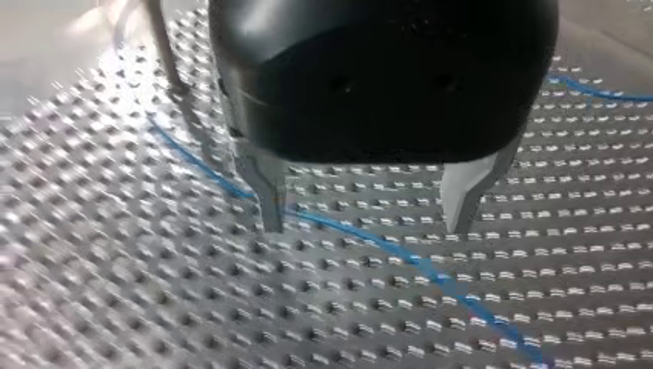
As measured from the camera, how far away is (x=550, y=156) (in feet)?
1.18

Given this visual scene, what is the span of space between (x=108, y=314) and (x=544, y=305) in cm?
26.5

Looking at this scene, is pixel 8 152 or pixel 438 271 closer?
pixel 438 271

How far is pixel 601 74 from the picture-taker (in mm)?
413

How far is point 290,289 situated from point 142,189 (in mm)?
123

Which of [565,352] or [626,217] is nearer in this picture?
[565,352]

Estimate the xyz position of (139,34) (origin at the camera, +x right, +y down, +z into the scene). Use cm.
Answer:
(-16.1, -13.8, 39.3)

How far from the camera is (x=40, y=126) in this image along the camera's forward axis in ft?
1.11

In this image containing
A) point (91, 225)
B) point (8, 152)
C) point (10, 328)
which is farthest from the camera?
point (8, 152)

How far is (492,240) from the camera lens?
31.8 centimetres

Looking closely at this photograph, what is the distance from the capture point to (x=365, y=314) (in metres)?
0.28

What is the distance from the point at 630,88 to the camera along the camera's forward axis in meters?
0.41

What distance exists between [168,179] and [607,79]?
1.233 ft

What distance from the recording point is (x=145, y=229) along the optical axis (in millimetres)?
303

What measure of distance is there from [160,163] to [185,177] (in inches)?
0.84

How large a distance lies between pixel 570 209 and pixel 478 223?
0.234 feet

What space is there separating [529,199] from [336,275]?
0.15 metres

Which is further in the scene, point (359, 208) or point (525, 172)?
point (525, 172)

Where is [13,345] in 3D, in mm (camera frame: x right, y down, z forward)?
(-178, 82, 261)

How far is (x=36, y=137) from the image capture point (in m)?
0.33

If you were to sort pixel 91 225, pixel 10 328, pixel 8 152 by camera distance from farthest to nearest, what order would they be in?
pixel 8 152 > pixel 91 225 > pixel 10 328

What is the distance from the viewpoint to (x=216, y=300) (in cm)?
28.3

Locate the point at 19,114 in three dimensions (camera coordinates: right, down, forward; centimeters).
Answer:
(-22.7, -6.2, 34.1)
